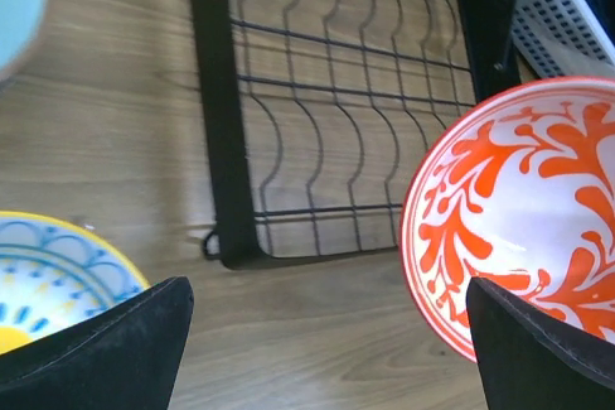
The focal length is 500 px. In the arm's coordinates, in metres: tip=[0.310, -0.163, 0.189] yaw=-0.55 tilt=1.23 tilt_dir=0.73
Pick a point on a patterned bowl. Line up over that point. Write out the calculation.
Patterned bowl: at (24, 275)
Spot straight below the gripper: (151, 321)
Gap right in the image ≈ -0.067 m
Gap up in the image ≈ 0.016 m
Image right, in the arm's axes = (cos(yaw), sin(yaw)) = (cos(-0.55), sin(-0.55)) = (0.853, -0.523)
Image up, in the arm's axes = (-sin(yaw), cos(yaw)) = (0.523, 0.853)
Move = gap right * image right + gap up * image up = -0.067 * (0.853, -0.523) + 0.016 * (0.523, 0.853) = (-0.049, 0.049) m
Target = tip + move = (0.310, -0.163) + (-0.049, 0.049) = (0.261, -0.114) m
Distance to move = sqrt((-0.049)^2 + 0.049^2) = 0.069 m
Lined up to begin with (within 0.02 m)? 0.069 >= 0.02, so no
